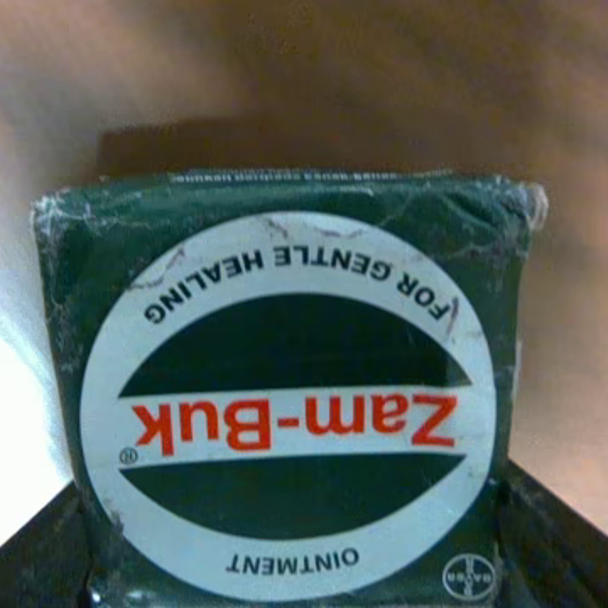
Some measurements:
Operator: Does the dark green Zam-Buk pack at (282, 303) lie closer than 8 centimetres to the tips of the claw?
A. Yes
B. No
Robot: A
